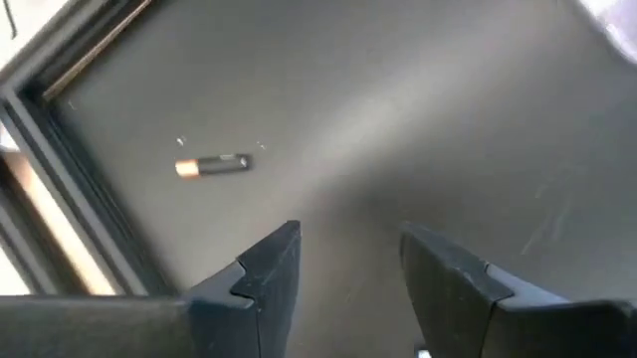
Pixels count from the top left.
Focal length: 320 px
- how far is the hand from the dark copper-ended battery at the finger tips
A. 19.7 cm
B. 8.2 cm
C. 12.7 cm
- C
